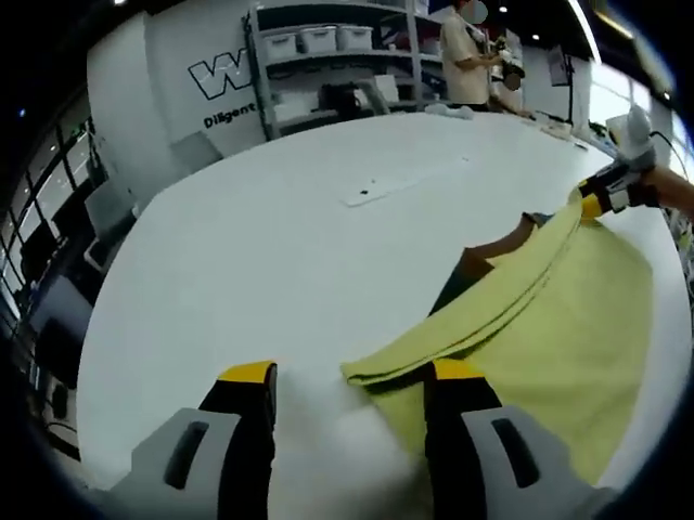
At what distance from the camera does the spot at pixel [243, 168] appear? Tell me briefly. 496 mm, roughly.
What's the distance from my viewpoint to the spot at pixel [284, 355]? Answer in a sentence. It's about 141 mm away.
camera to the spot at pixel [219, 94] distance pls
Answer in a sentence. The camera is 1511 mm from the spot at pixel [219, 94].
